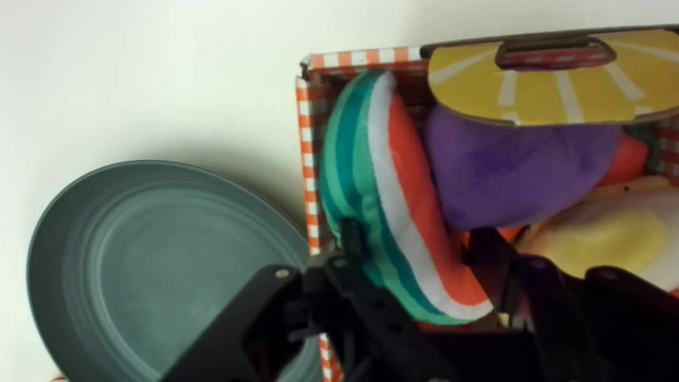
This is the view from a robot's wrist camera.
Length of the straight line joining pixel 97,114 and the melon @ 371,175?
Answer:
about 24.9 centimeters
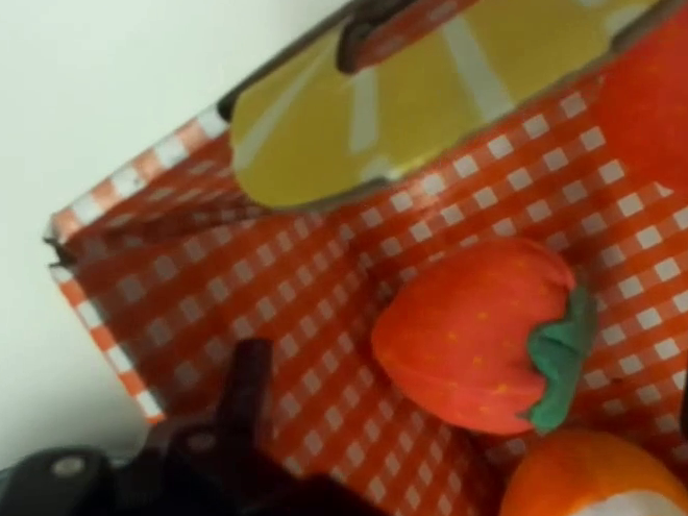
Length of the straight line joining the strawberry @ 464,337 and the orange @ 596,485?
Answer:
about 5.3 centimeters
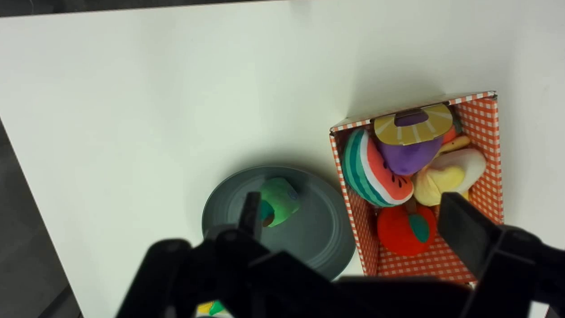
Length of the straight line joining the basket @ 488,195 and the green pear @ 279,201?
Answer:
about 26.7 centimeters
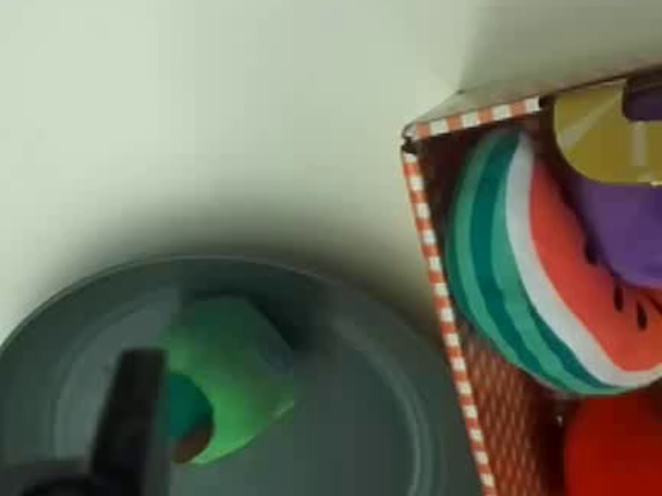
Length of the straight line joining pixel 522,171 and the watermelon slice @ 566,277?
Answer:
about 3.9 centimeters
